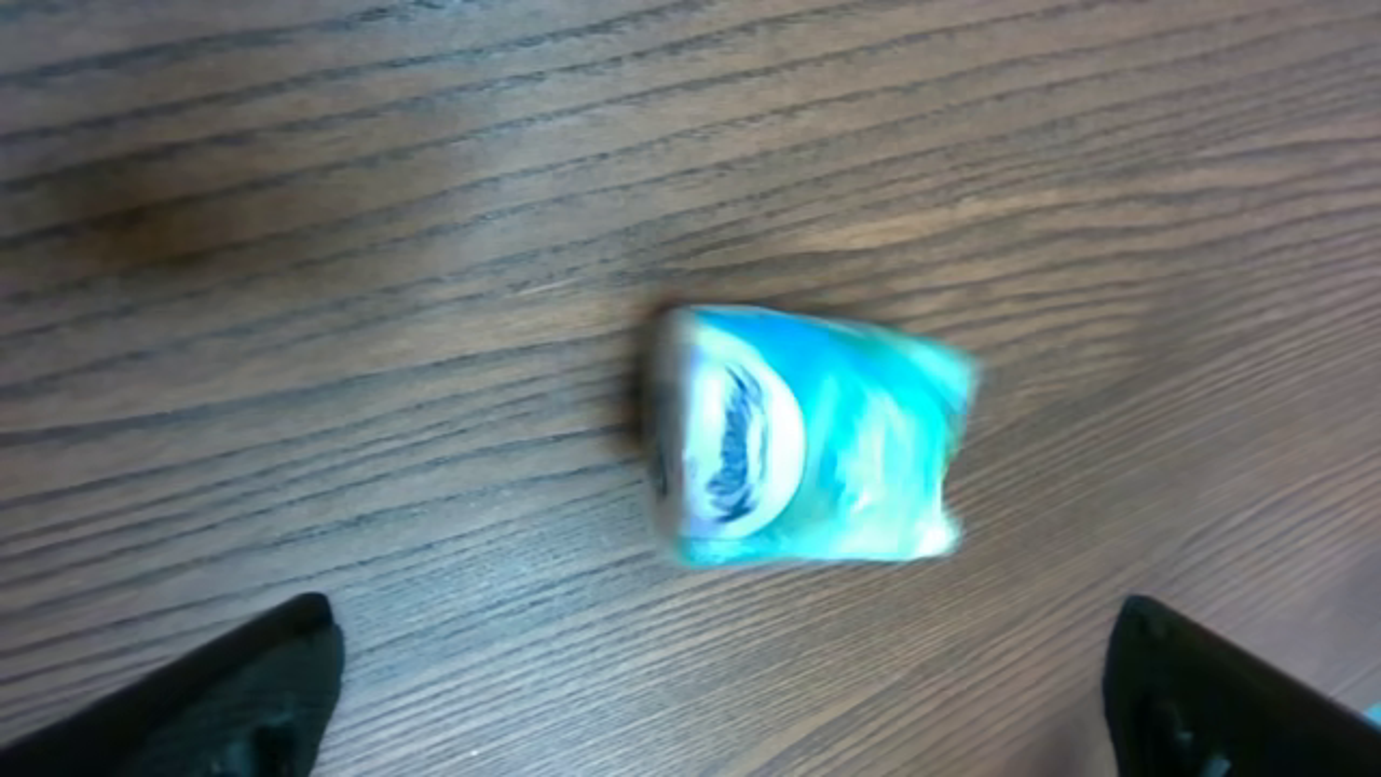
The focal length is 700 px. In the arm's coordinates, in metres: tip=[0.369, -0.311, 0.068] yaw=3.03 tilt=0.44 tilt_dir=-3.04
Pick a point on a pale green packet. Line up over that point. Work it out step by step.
Pale green packet: pixel (808, 413)
Spot straight below the gripper: (549, 431)
Gap right in the picture ≈ 0.049 m
Gap up in the picture ≈ 0.008 m
Picture right, in the arm's axes = (cos(yaw), sin(yaw)) = (cos(3.03), sin(3.03)) = (-0.994, 0.111)
Picture up, in the arm's axes = (-sin(yaw), cos(yaw)) = (-0.111, -0.994)
Move = gap right * picture right + gap up * picture up = 0.049 * (-0.994, 0.111) + 0.008 * (-0.111, -0.994) = (-0.050, -0.003) m
Target = tip + move = (0.369, -0.311) + (-0.050, -0.003) = (0.319, -0.314) m
Distance to move = sqrt((-0.050)^2 + (-0.003)^2) = 0.050 m
Lined up to begin with (within 0.02 m)? 0.050 >= 0.02, so no
